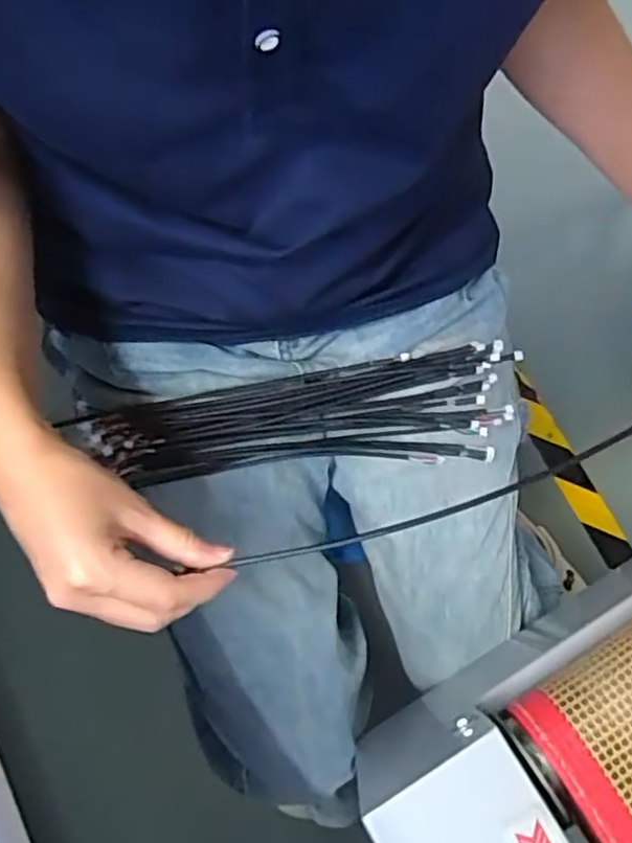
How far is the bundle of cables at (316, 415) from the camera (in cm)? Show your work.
Edge pixels: (54, 427), (493, 383)
Physical size ≈ 31.1 cm
Size in pixels = √((493 - 54)² + (427 - 383)²) = 441 px
Focal length ≈ 700 px
Distance from the camera = focal length × physical size / size in pixels = 700 × 31.1 / 441 = 49.4 cm
